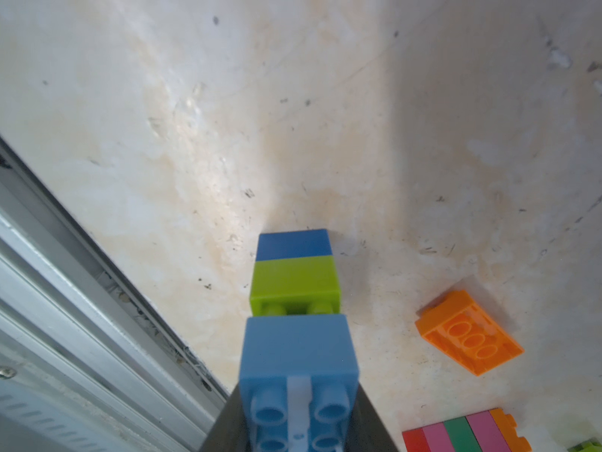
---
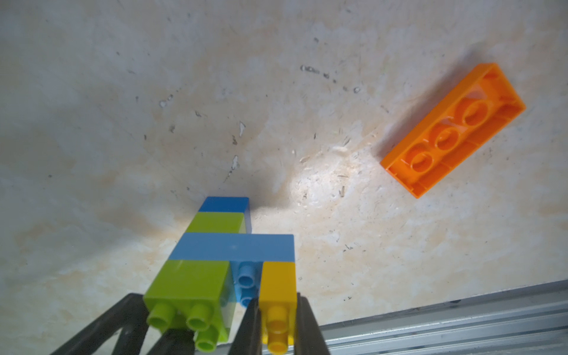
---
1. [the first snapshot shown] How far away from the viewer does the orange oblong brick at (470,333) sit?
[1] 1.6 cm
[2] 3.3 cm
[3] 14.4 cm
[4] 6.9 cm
3
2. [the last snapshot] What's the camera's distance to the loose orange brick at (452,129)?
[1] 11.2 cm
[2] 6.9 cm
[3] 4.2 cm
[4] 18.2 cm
1
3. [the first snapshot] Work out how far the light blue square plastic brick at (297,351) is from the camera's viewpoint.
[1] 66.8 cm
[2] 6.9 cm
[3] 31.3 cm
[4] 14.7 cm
2
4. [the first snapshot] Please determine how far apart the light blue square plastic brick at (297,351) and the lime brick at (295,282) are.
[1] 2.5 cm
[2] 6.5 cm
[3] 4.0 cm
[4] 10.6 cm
1
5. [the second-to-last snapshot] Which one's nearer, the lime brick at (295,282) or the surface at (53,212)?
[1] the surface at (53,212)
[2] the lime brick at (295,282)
2
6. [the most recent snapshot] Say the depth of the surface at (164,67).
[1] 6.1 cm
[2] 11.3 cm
2
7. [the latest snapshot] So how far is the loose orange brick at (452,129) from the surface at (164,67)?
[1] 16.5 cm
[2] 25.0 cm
1
